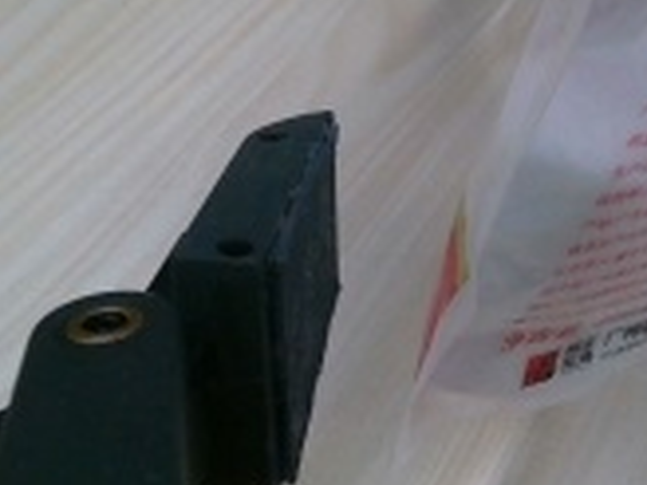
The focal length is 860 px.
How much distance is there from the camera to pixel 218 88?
0.990 ft

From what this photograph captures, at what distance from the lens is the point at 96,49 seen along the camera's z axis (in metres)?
0.310

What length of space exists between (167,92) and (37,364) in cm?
23.6

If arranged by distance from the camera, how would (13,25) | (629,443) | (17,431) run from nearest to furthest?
(17,431), (629,443), (13,25)

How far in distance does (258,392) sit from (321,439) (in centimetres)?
15.3

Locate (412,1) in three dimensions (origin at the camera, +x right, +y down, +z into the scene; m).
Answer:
(0.035, -0.095, 0.333)

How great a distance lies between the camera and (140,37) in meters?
0.314

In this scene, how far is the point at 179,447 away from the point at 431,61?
26.9 cm

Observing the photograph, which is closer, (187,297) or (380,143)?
(187,297)

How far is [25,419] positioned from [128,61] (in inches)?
10.06

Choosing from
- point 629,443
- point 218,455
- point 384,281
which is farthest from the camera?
point 384,281

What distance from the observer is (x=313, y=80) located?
0.306 m

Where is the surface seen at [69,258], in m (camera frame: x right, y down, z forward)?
(-0.072, 0.004, 0.261)

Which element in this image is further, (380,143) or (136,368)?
(380,143)

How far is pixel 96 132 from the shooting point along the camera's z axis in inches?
11.36

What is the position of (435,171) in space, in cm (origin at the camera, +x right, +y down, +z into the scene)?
(3.8, -2.4, 28.4)

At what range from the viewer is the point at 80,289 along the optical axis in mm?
255

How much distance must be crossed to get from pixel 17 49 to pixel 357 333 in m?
0.157

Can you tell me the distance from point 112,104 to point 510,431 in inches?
6.59

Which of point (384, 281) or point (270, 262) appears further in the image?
point (384, 281)

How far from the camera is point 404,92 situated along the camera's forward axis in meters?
0.305

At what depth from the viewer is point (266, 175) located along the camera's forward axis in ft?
0.316

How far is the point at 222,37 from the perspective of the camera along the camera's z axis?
31.6 centimetres
